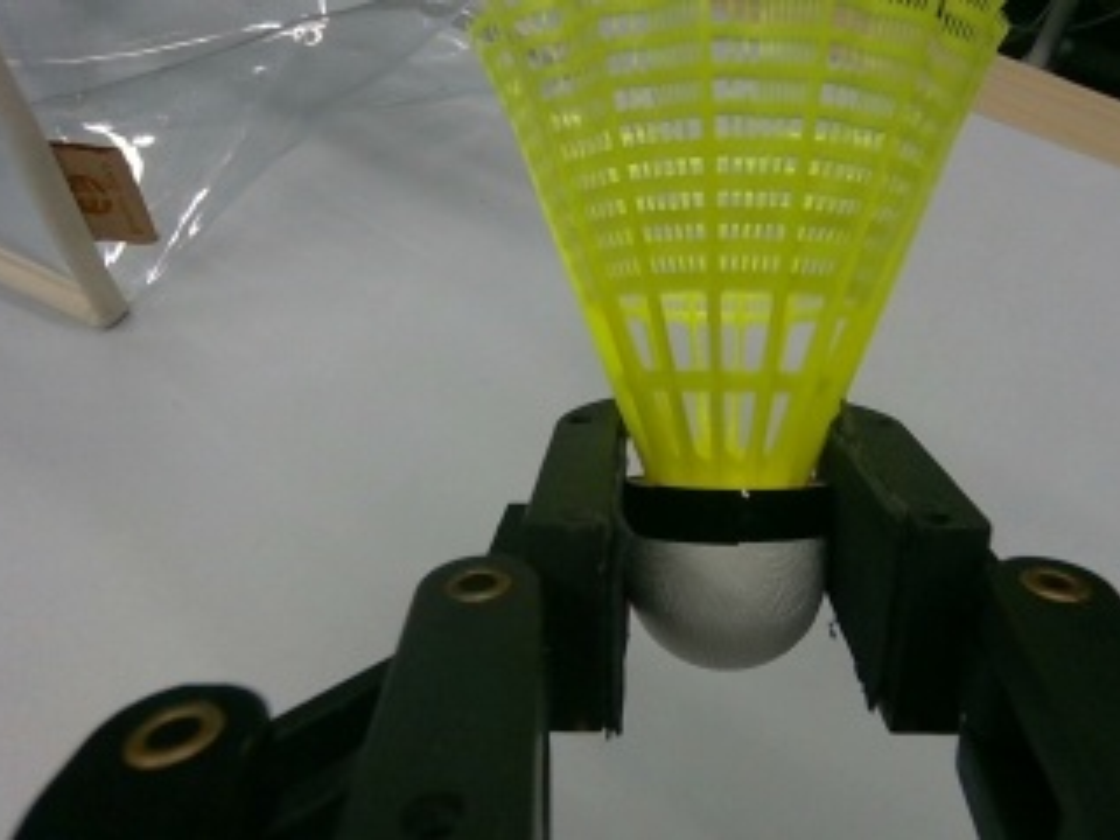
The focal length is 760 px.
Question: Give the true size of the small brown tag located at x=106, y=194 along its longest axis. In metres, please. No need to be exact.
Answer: That's around 0.03 m.

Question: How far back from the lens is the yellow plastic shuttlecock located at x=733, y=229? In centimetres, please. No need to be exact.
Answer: The camera is 8 cm from the yellow plastic shuttlecock located at x=733, y=229.

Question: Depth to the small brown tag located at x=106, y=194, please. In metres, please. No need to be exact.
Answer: Depth: 0.22 m.

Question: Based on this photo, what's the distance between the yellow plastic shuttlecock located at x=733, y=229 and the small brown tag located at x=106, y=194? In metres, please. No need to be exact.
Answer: Somewhere around 0.22 m.

